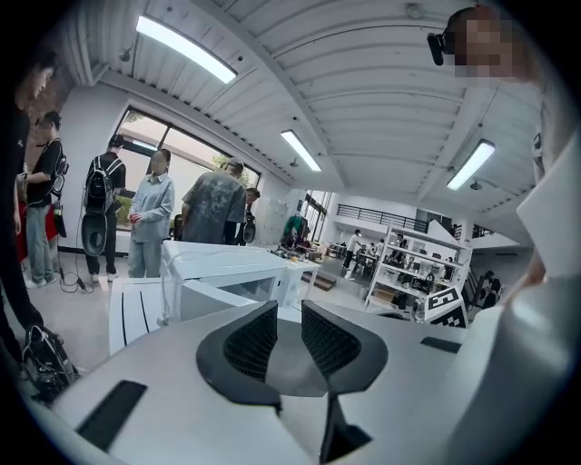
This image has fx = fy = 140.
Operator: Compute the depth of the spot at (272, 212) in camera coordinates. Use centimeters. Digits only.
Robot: 377.0
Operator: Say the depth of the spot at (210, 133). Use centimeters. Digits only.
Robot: 224.4
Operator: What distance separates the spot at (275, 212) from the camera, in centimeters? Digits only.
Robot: 386.6
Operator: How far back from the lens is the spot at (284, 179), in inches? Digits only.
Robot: 168.2
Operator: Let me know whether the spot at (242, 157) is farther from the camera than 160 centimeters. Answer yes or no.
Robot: Yes.
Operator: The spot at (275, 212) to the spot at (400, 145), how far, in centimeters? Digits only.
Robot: 323.3
